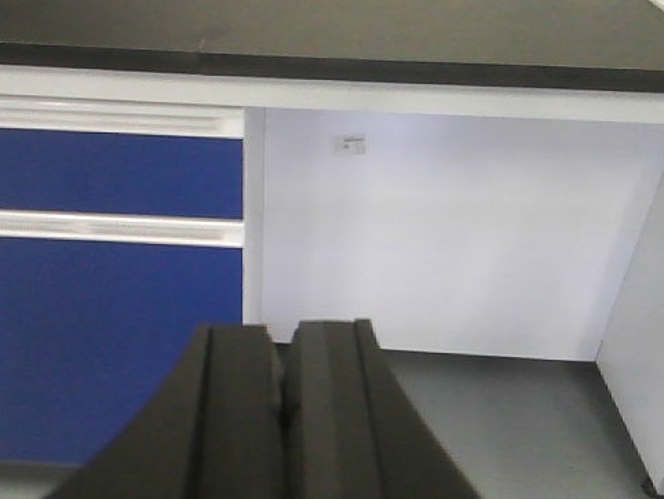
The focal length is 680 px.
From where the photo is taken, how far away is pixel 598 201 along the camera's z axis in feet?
3.855

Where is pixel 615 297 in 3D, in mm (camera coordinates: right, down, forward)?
(504, 83, 1280)

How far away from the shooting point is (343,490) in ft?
0.258

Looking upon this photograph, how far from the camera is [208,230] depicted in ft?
2.644

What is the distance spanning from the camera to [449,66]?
673 millimetres

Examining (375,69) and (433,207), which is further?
(433,207)

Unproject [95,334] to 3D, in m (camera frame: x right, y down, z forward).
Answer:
(-0.312, 0.112, 0.893)

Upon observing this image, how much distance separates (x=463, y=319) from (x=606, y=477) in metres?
0.338

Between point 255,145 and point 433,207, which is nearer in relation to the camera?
point 255,145

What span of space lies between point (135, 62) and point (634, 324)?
0.934m

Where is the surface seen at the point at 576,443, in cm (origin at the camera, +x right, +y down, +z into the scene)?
(41.2, 32.6, 122.7)

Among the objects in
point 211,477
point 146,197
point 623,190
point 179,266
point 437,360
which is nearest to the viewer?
point 211,477

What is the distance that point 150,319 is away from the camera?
2.886 ft

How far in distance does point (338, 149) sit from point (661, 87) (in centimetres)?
53.1

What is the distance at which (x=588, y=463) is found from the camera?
1195 mm

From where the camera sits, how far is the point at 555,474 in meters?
1.172

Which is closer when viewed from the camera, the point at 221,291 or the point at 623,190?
the point at 221,291

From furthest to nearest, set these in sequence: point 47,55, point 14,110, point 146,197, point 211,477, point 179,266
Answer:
1. point 179,266
2. point 146,197
3. point 14,110
4. point 47,55
5. point 211,477

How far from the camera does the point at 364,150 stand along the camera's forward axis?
111.9cm

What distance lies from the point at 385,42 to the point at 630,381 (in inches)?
31.29

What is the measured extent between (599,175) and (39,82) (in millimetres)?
875

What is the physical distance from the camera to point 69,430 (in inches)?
39.21

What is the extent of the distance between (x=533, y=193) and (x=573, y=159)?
0.083 m
